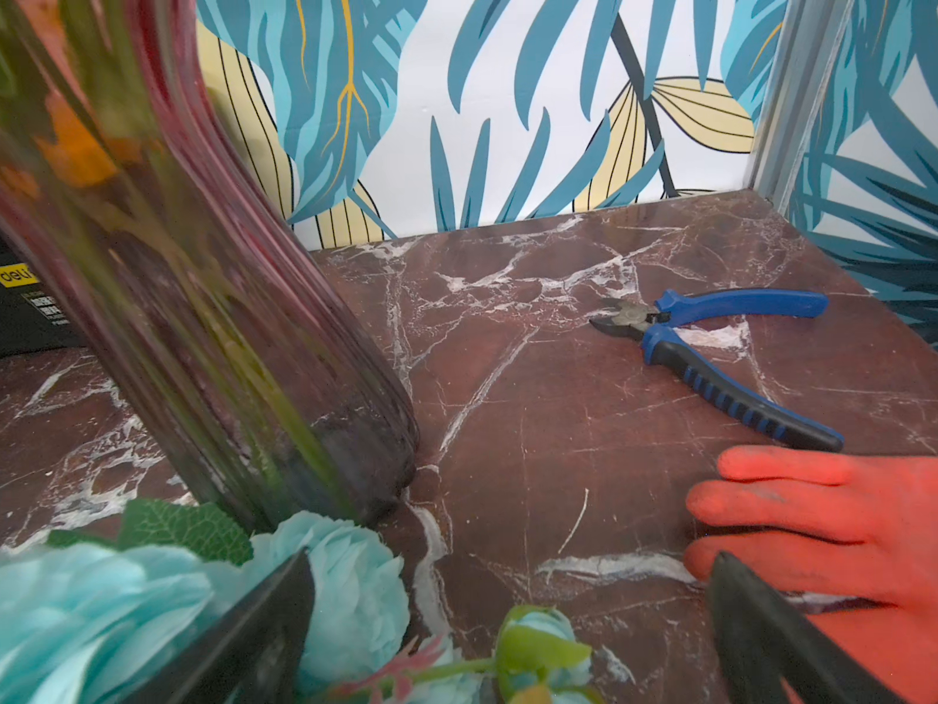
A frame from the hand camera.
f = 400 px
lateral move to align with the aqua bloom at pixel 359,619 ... left: 0.053 meters
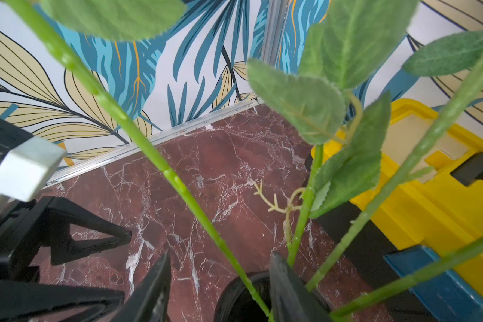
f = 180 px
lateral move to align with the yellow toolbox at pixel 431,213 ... right: 0.204 meters
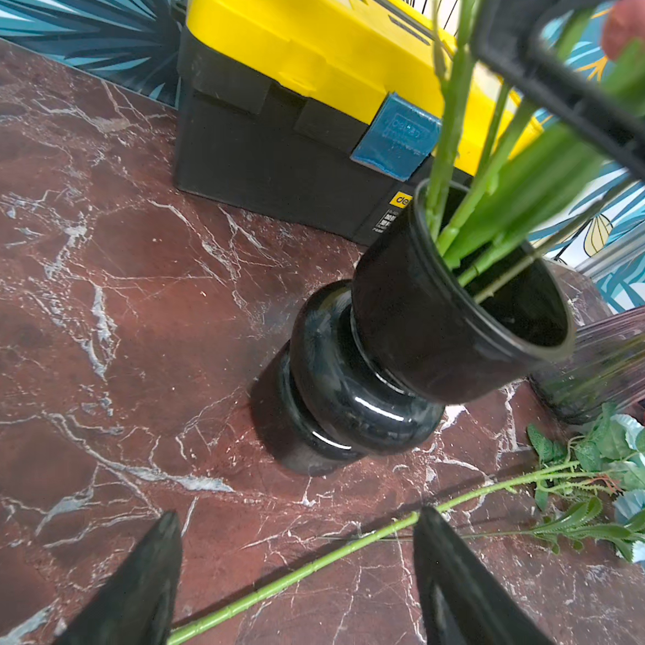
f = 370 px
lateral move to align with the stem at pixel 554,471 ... right: 0.265 meters
